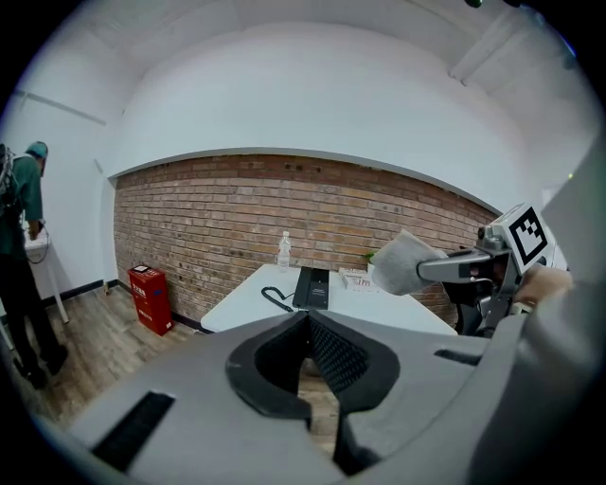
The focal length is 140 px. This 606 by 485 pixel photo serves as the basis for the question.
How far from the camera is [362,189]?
0.83m

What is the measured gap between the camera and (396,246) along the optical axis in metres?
0.20

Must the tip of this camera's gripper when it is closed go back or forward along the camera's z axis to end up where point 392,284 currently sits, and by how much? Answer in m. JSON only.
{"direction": "forward", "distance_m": 0.103}

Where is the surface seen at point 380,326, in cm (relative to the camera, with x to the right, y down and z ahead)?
(4.6, 5.2, 7.5)

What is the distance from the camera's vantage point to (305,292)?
1.604 ft

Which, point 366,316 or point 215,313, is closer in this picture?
point 215,313

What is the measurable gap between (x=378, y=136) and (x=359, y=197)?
0.38 m

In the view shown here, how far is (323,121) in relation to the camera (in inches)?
25.90

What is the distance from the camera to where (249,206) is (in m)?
0.87

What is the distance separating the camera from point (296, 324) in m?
0.09

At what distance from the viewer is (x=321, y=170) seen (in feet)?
2.72

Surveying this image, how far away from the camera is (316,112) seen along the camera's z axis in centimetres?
65.1

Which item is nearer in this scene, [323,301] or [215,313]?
[215,313]

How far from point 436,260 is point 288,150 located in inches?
32.30

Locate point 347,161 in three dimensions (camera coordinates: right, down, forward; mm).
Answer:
(248, -474, 762)

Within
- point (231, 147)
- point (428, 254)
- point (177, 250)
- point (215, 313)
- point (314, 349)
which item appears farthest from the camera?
point (177, 250)

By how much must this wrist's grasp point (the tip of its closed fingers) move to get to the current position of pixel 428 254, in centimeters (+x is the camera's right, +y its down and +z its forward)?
(17.7, -3.4, 6.5)

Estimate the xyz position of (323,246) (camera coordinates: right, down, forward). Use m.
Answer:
(0.114, 0.032, 0.880)

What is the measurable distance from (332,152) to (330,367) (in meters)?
0.83

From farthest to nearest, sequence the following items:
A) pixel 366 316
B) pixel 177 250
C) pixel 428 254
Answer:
pixel 177 250 > pixel 366 316 > pixel 428 254

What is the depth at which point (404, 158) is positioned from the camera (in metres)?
0.66

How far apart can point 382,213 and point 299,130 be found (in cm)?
70.1

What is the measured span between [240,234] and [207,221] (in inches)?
11.19

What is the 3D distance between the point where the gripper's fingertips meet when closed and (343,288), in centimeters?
60.7

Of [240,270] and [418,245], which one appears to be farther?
[240,270]

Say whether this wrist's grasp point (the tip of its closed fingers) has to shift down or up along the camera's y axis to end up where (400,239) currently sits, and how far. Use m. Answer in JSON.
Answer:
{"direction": "up", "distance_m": 0.057}

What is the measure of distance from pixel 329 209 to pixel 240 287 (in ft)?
2.10
